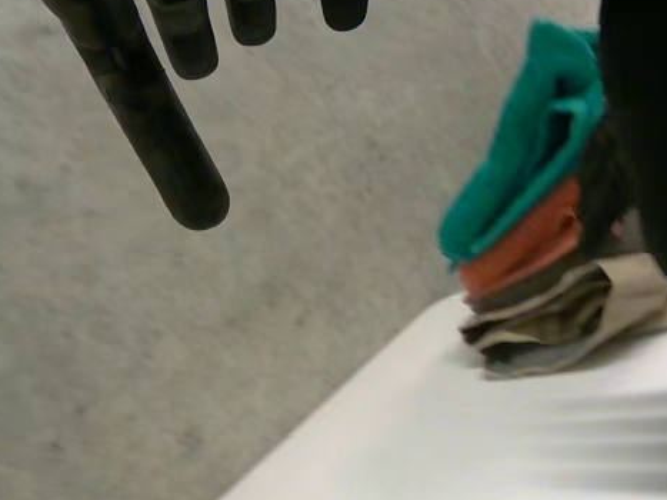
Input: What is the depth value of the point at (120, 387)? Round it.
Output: It's about 61 cm away.
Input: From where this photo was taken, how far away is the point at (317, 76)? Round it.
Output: It's roughly 90 cm from the lens.
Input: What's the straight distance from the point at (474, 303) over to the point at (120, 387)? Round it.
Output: Roughly 38 cm in a straight line.
